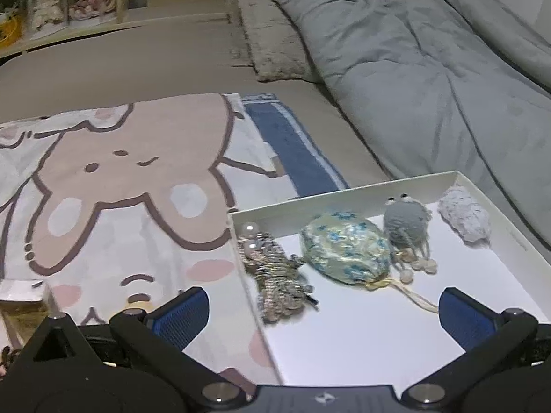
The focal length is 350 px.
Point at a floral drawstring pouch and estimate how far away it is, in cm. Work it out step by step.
Pixel: (346, 244)
Edges: (301, 249), (390, 249)
Span in the image = 390 - 301 = 89 px
Real span ≈ 9.3 cm
Depth = focal length * real span / span in the image = 350 * 9.3 / 89 = 36.6 cm
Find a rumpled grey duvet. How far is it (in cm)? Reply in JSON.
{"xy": [488, 78], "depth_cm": 53.7}
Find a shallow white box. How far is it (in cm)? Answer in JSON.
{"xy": [516, 265], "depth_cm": 39.0}
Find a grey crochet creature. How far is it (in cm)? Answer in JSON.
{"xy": [406, 220], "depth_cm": 38.1}
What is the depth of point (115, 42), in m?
0.766
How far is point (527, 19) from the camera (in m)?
0.774
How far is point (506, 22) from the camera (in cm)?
68.6
